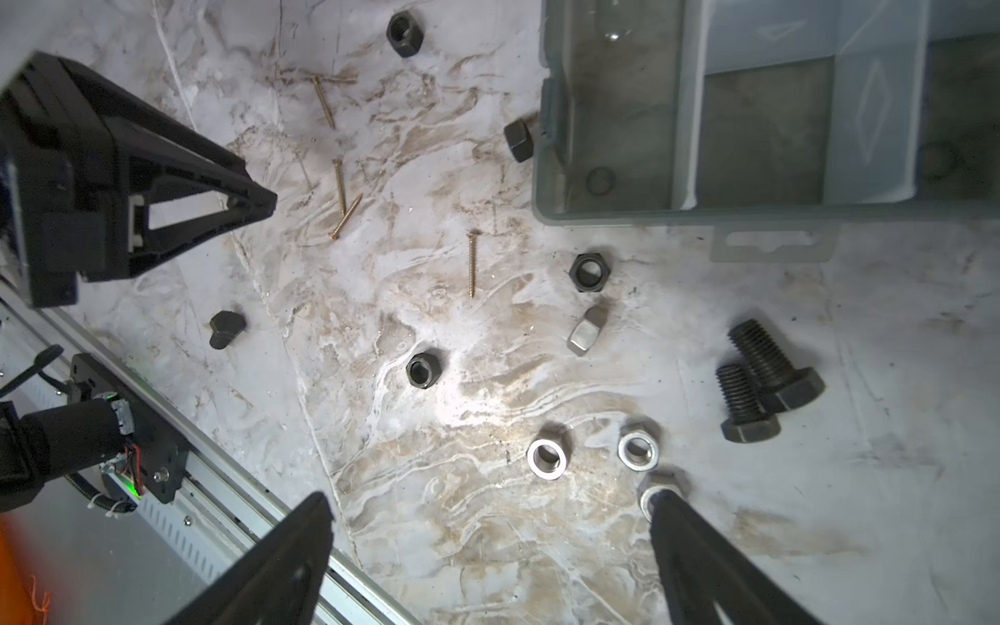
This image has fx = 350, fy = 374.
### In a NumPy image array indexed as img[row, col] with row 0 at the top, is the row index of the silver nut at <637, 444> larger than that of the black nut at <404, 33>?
yes

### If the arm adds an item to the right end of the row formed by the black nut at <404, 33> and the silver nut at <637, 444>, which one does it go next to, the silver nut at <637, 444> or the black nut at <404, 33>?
the silver nut

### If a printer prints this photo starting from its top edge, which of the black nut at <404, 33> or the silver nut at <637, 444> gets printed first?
the black nut

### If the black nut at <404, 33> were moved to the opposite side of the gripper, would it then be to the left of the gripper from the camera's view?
no

